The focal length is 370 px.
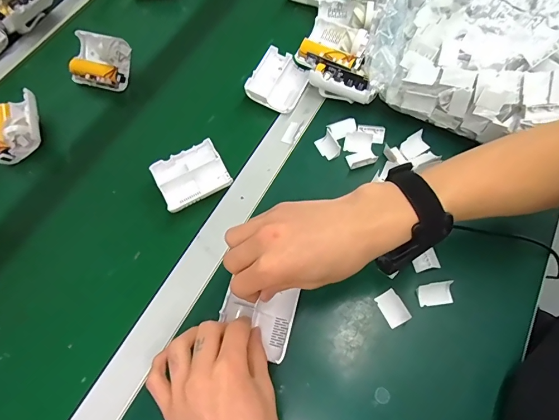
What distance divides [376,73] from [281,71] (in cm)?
13.9

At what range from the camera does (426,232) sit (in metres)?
0.291

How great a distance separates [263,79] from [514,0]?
28.5 centimetres

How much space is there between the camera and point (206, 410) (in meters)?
0.259

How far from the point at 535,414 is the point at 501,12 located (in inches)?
14.67

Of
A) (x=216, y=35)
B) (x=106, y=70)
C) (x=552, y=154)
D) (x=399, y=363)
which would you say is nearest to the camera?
(x=552, y=154)

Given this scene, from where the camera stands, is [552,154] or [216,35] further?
[216,35]

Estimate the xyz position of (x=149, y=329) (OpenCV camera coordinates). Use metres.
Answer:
(-0.130, 0.119, 0.366)

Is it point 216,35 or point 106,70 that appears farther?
point 216,35

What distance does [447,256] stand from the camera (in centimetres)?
37.8

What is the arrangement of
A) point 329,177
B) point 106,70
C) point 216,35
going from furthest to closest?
1. point 216,35
2. point 106,70
3. point 329,177

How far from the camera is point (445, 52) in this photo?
39.1cm

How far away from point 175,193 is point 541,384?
1.256 feet

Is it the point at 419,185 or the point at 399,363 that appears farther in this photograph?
the point at 399,363

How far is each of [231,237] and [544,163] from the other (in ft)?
0.853

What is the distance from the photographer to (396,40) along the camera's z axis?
1.447ft

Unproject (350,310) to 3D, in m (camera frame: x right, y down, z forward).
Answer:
(0.071, 0.100, 0.366)

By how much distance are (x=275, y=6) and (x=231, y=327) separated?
50.8 cm

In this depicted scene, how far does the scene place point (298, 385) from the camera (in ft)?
1.119

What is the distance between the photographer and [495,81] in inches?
14.71

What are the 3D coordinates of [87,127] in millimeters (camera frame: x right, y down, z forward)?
(-268, -115, 512)

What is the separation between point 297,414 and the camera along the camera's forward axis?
33.0cm

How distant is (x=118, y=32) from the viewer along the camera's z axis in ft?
2.068
